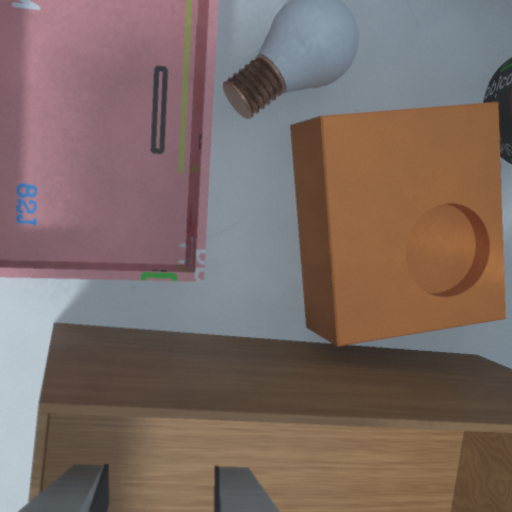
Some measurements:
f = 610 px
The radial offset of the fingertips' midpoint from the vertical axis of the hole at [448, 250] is 0.107 metres.
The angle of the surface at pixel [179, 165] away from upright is 90°.
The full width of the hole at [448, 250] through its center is 0.030 metres.
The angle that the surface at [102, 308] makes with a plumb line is 90°.
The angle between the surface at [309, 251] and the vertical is 0°.
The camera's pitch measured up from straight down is 18°.
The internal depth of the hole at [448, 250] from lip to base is 0.007 metres.
